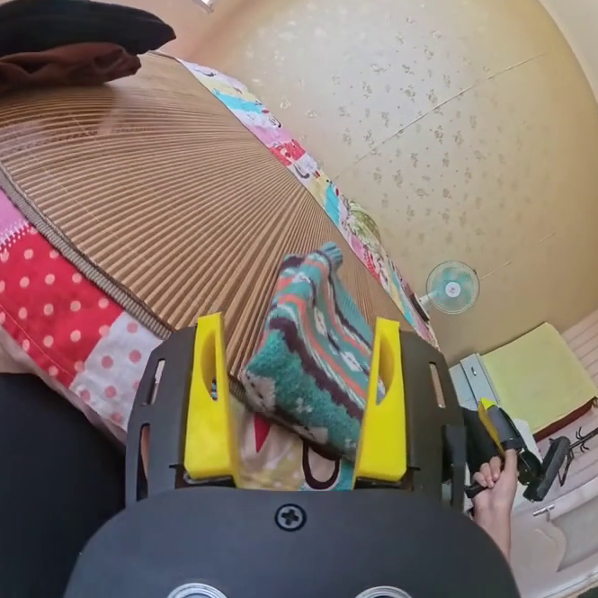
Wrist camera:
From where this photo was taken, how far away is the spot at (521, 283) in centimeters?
Estimated at 184 cm.
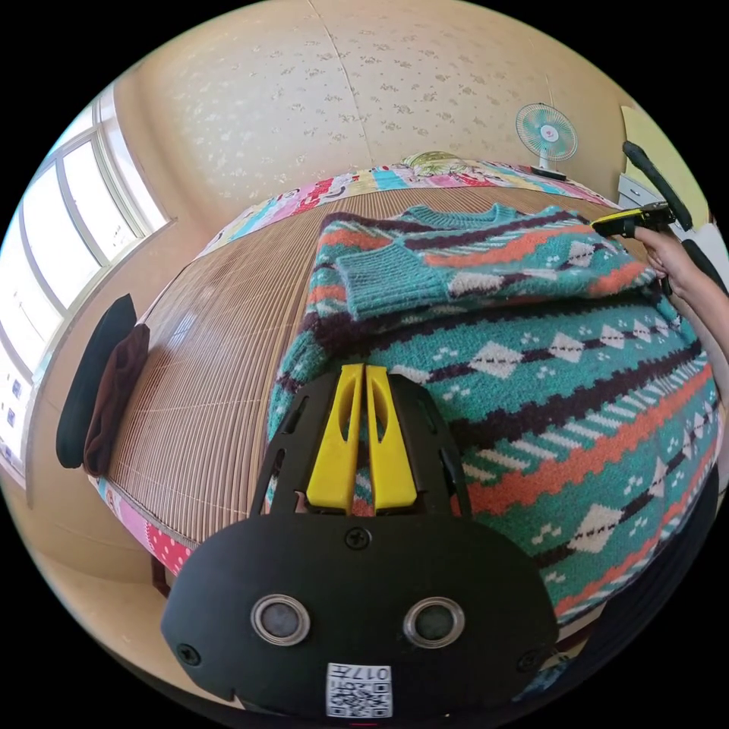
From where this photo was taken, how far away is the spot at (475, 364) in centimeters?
Estimated at 16 cm.
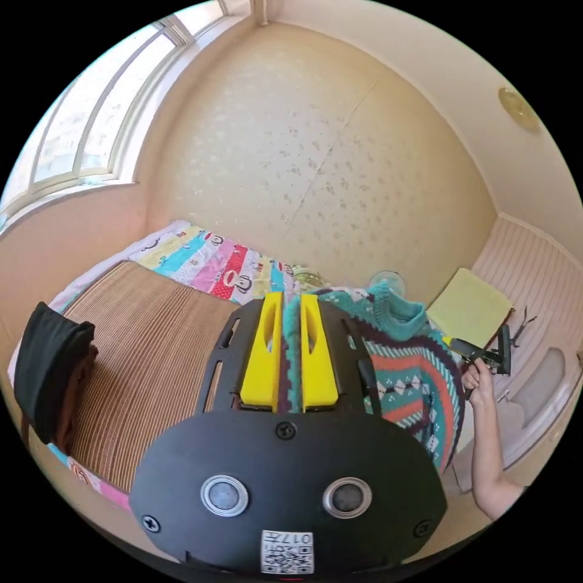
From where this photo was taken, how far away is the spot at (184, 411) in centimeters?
Estimated at 41 cm.
